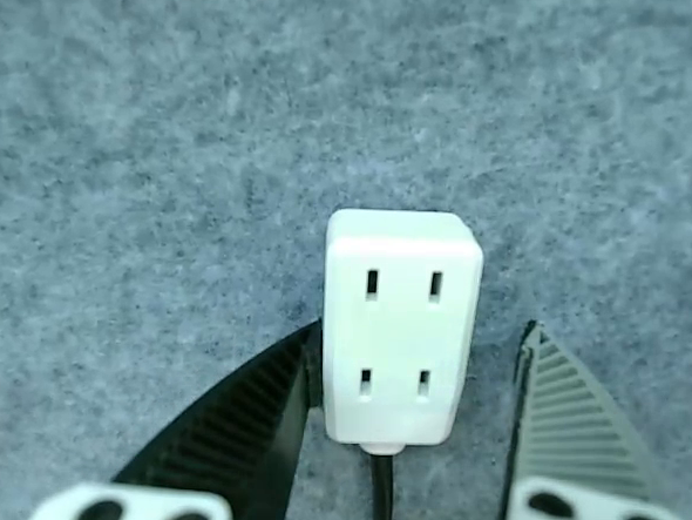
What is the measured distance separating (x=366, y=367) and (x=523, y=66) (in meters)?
0.069

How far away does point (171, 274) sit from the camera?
124 mm

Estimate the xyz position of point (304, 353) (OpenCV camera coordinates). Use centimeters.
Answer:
(-0.9, 2.0, 11.5)

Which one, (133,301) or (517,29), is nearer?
(517,29)

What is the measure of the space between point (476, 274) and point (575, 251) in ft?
0.108

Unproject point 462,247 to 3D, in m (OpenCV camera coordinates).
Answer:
(0.022, -0.002, 0.099)

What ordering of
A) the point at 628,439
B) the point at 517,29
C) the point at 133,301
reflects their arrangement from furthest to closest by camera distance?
1. the point at 133,301
2. the point at 517,29
3. the point at 628,439

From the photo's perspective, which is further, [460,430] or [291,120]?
[460,430]

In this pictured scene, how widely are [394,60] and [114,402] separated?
0.352ft

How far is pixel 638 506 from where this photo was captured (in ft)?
0.230

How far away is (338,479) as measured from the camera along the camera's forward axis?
14.2 centimetres

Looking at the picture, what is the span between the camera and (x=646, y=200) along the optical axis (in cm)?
11.5

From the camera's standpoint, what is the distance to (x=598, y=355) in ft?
0.417

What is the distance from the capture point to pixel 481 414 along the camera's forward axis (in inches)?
5.26

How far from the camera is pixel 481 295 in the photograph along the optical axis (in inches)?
4.84

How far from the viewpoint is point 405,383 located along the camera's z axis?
11.1 cm

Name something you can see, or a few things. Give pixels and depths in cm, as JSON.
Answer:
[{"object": "outlet socket", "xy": [399, 286], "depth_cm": 10.1}, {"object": "grey carpet", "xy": [153, 123], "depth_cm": 11.3}, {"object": "face-up socket", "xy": [399, 324], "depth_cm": 10.5}]
